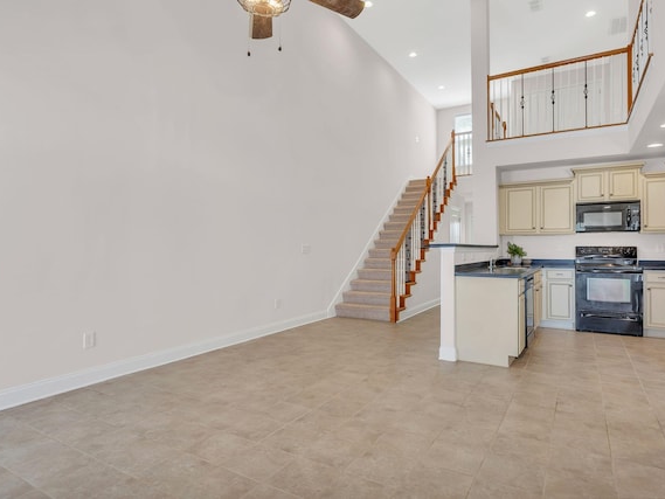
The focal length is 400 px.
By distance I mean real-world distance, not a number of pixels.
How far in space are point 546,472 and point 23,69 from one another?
4.39 m

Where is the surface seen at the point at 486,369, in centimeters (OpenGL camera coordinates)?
(144, -112, -373)

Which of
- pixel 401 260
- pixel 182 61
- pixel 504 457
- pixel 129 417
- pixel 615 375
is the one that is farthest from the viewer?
pixel 401 260

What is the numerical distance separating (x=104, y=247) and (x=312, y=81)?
4177 millimetres

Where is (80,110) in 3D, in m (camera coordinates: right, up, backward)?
(-2.12, 1.17, -3.43)

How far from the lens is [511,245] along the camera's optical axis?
6004 mm

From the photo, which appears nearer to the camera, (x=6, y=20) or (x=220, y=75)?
(x=6, y=20)

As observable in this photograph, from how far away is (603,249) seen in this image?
5.73 metres

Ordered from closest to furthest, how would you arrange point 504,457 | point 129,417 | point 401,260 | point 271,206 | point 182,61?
point 504,457 < point 129,417 < point 182,61 < point 271,206 < point 401,260

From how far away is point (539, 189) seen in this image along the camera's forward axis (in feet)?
19.5

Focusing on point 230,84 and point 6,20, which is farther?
point 230,84

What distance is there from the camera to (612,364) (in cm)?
388

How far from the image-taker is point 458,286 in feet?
13.3

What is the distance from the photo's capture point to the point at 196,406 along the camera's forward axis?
297 centimetres

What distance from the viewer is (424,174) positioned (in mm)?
10946

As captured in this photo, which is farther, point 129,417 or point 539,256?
point 539,256

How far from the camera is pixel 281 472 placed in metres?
2.08

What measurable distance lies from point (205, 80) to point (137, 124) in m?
1.05

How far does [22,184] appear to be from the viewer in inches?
122

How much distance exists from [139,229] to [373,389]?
261 centimetres

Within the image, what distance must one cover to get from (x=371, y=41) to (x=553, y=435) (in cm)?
779

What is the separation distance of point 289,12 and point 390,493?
20.0ft

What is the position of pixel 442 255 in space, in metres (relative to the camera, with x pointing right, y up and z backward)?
(1.14, -0.06, -4.15)
